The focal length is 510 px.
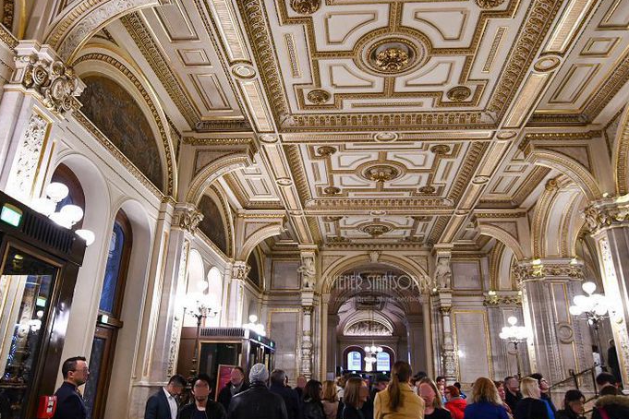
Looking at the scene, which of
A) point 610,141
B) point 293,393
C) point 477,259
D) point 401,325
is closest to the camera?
point 293,393

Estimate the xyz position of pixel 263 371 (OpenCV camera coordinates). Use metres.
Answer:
(-0.42, 1.35, 4.34)

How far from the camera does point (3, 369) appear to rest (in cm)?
321

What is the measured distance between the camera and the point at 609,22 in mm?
6735

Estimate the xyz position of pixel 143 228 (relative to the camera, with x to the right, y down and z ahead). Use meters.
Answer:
(-2.86, 0.31, 8.71)

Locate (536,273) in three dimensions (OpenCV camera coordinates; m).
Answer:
(5.73, 1.65, 13.06)

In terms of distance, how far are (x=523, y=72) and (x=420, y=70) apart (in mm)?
1588

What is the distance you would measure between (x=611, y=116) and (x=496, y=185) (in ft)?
13.6

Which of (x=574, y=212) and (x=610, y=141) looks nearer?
(x=610, y=141)

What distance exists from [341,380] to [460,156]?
578 cm

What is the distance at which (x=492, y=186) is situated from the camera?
12.8 metres

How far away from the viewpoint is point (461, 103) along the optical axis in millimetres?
8983

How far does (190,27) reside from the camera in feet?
23.0

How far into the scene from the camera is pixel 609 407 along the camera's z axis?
3.97m

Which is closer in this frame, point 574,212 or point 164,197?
point 164,197

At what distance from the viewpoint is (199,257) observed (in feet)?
37.8

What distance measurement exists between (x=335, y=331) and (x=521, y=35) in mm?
25750

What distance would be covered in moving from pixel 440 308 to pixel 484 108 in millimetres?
9554

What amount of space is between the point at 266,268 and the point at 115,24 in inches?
486

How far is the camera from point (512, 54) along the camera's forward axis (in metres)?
7.49

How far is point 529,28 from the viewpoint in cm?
686

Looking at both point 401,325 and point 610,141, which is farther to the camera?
point 401,325

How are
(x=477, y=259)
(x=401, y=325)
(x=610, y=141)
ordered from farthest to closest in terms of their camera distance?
1. (x=401, y=325)
2. (x=477, y=259)
3. (x=610, y=141)
